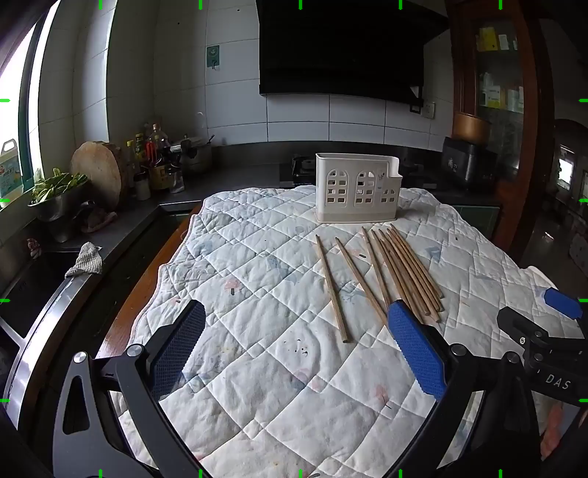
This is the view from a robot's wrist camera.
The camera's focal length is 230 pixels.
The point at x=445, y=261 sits 0.357m from the camera.
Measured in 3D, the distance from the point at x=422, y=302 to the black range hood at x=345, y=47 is 1.146m.
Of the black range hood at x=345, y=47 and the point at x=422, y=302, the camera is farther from the black range hood at x=345, y=47.
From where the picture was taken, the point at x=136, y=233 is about 0.553m away.
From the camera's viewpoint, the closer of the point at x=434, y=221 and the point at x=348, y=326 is the point at x=348, y=326.
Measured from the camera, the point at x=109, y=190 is 0.588m away.
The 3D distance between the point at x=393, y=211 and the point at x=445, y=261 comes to 0.178m.
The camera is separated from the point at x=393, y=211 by 0.489m.
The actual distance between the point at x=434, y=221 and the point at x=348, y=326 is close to 0.408m.
